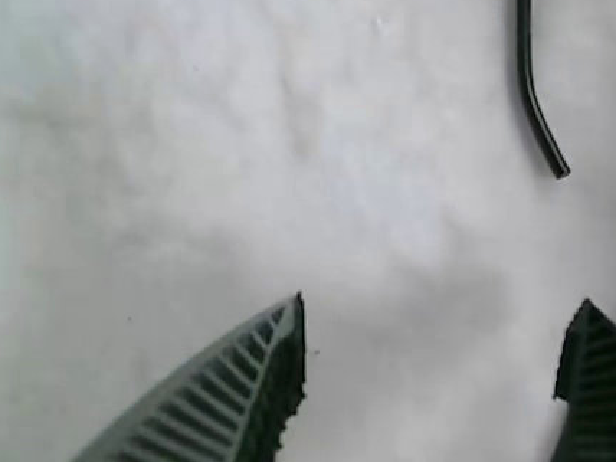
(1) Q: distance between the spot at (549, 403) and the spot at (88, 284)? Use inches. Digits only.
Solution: 4.0
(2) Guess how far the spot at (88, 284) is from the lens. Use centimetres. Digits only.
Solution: 15.3
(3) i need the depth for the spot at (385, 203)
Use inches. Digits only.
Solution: 5.3
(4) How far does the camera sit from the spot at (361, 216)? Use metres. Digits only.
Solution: 0.137
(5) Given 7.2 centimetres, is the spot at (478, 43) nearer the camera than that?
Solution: No.
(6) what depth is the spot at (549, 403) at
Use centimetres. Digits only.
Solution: 13.1
